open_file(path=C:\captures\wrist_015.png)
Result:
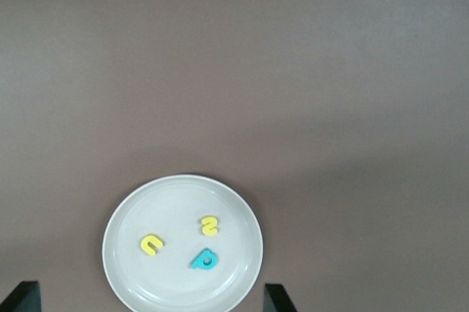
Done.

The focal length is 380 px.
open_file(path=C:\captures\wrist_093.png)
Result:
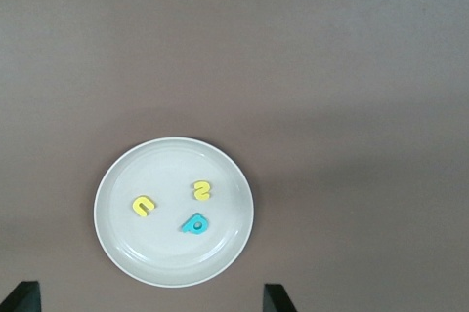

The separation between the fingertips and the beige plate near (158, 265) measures 34.8cm.
